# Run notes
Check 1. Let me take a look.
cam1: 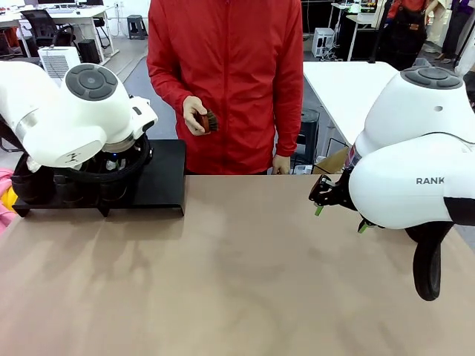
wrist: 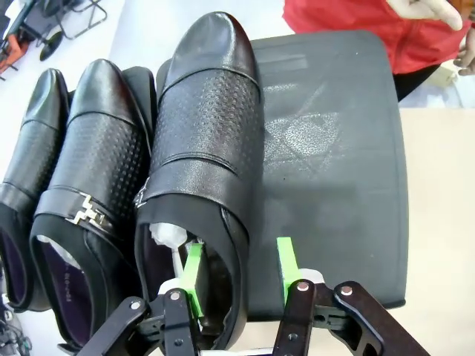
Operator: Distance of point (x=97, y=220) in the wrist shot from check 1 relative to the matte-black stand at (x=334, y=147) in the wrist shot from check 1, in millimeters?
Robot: 190
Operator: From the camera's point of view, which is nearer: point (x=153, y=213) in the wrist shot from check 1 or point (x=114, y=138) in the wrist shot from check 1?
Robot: point (x=153, y=213) in the wrist shot from check 1
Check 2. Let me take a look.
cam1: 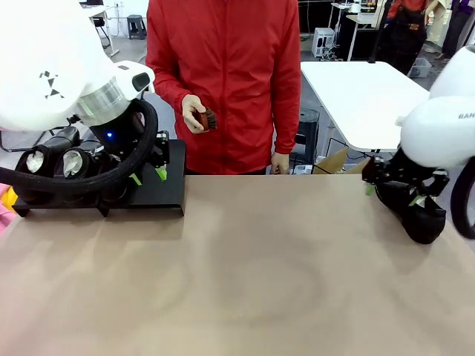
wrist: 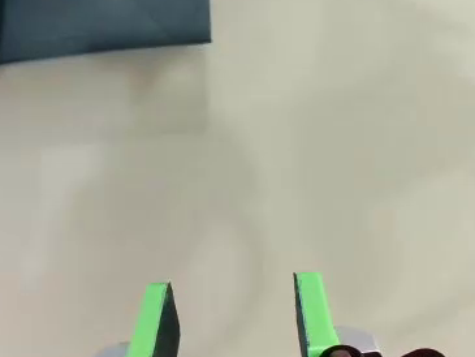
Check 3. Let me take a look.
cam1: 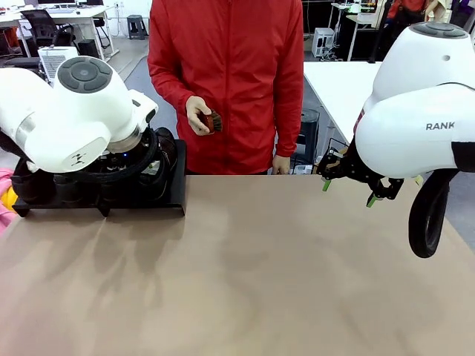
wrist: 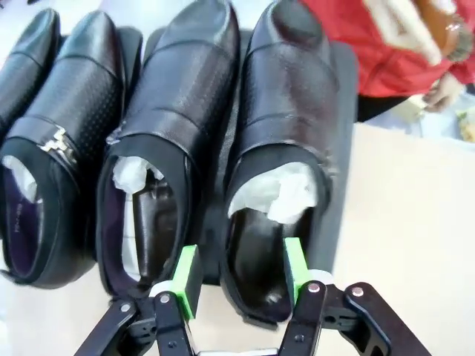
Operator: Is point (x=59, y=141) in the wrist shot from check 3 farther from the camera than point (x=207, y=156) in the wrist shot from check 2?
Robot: Nope.
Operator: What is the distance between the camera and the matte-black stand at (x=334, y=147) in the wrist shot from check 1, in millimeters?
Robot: 209
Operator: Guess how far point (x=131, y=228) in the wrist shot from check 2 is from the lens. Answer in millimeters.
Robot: 377
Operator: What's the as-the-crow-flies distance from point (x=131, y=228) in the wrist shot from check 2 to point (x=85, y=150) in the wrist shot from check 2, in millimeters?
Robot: 73
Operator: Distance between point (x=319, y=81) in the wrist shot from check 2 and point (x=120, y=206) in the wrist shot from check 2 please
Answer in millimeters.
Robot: 196
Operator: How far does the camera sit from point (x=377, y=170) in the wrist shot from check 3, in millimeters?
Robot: 333
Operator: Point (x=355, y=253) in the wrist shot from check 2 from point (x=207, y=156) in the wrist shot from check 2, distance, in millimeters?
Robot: 163
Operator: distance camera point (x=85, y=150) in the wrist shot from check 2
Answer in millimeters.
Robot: 361
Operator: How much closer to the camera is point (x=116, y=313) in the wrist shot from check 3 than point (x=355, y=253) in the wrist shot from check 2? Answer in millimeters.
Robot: 339
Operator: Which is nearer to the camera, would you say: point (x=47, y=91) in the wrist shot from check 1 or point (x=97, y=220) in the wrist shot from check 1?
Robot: point (x=97, y=220) in the wrist shot from check 1
